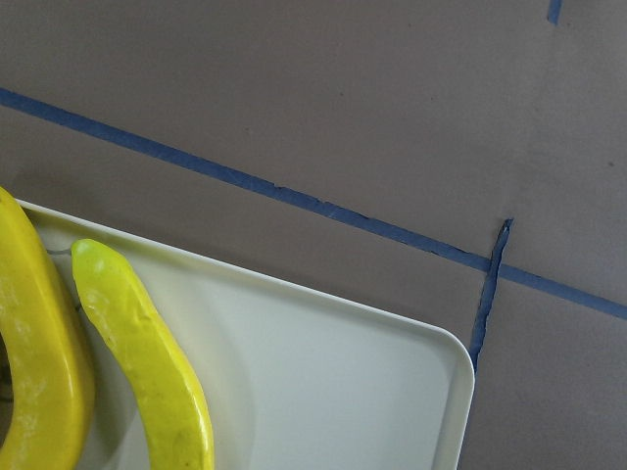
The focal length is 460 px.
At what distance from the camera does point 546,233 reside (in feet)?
1.115

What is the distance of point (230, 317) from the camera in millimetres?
288

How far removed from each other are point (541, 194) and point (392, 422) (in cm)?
20.0

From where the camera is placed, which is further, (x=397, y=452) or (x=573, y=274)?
(x=573, y=274)

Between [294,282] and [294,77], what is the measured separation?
141 millimetres

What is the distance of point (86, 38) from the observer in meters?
0.290

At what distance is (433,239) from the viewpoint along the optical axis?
1.054 ft

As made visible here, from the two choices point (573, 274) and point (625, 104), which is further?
point (625, 104)

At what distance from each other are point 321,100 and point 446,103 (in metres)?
0.094

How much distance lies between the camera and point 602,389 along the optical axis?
1.101 feet

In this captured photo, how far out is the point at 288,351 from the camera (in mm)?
292

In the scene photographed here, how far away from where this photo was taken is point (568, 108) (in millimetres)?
356

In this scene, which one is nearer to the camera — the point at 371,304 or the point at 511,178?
the point at 371,304

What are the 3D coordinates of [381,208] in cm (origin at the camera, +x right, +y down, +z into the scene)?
(4.7, -2.1, 31.6)

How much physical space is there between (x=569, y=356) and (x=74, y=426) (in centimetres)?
32.7

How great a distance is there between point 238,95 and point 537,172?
0.746 ft

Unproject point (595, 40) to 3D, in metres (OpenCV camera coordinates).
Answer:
(0.229, -0.161, 0.369)

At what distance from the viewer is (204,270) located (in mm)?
286

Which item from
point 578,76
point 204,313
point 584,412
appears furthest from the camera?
point 578,76

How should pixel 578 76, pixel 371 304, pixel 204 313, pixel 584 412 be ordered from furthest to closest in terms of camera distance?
pixel 578 76 → pixel 584 412 → pixel 371 304 → pixel 204 313

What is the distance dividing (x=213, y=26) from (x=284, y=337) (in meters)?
0.212

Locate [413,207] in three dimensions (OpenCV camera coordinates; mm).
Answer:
(70, -21, 321)

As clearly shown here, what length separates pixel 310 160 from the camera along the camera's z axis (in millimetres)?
310
